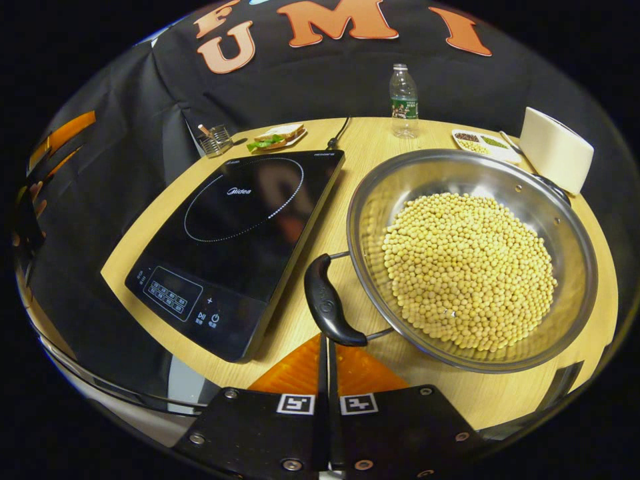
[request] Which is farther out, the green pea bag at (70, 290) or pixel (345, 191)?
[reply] green pea bag not visible
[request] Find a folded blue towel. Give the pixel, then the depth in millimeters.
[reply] folded blue towel not found
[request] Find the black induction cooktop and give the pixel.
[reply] (237, 240)
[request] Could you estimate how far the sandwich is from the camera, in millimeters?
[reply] 450
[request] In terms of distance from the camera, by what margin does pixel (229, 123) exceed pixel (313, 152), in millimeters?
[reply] 457
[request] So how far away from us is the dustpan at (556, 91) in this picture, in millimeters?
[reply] dustpan not visible
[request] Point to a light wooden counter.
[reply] (364, 137)
